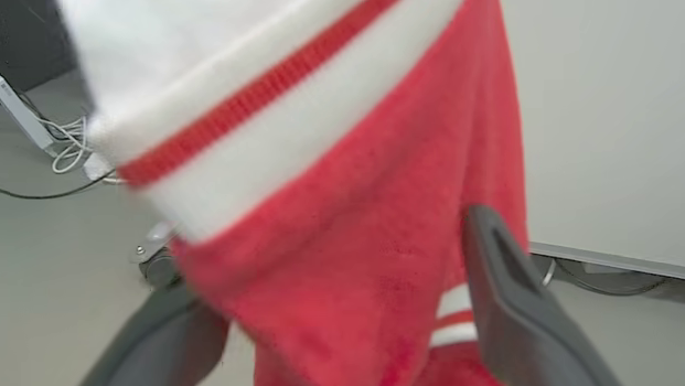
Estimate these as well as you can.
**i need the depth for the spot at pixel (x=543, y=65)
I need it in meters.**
Maybe 0.628 m.

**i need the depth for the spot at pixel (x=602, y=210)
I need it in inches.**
The depth is 27.4 in.

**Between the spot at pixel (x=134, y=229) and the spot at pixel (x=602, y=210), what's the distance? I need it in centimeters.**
roughly 82.5 cm

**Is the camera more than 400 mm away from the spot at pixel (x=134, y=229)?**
yes

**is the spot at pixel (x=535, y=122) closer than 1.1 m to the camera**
yes

